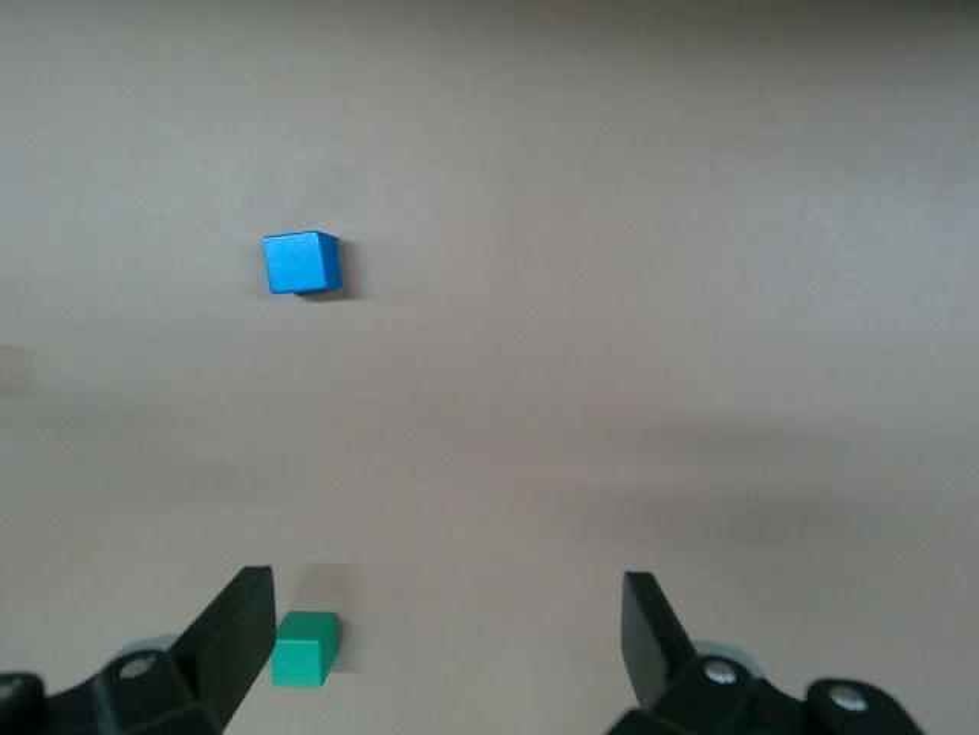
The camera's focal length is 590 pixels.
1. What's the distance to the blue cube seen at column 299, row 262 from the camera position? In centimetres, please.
~49.8cm
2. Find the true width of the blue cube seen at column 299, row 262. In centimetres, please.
~6.4cm
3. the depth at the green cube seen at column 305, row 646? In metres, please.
~0.544m
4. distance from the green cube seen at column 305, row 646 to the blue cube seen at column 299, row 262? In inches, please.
~13.8in
